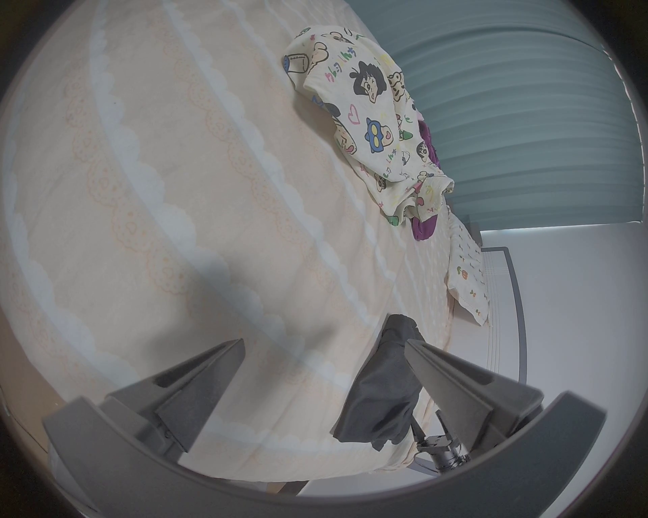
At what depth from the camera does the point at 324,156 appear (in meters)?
0.158

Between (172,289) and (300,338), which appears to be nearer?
(172,289)

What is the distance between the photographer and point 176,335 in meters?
0.070

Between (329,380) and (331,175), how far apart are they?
20.2 centimetres

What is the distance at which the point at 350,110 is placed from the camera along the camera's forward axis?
0.138 meters

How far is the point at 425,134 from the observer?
11.39 inches

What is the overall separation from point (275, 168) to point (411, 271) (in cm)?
31.2

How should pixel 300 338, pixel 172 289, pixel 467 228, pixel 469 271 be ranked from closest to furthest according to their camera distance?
1. pixel 172 289
2. pixel 300 338
3. pixel 469 271
4. pixel 467 228

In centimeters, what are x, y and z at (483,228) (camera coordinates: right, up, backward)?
(150.4, 28.5, -126.9)

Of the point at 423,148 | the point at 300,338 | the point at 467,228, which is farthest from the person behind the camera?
the point at 467,228

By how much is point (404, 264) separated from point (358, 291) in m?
0.156

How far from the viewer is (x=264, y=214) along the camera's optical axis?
0.114 m

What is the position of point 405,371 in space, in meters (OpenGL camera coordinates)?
(0.119, -0.162, -0.212)

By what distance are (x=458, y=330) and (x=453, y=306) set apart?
0.494ft

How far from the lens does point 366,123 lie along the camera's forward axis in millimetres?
162

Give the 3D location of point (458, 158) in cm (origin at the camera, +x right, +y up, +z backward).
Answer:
(106.7, 79.8, -104.3)

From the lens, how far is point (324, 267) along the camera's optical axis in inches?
5.98

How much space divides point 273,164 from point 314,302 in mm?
114

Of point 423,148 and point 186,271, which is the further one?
point 423,148

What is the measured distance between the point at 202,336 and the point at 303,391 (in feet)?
0.320

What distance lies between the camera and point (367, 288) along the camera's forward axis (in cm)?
20.3

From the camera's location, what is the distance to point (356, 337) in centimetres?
18.4
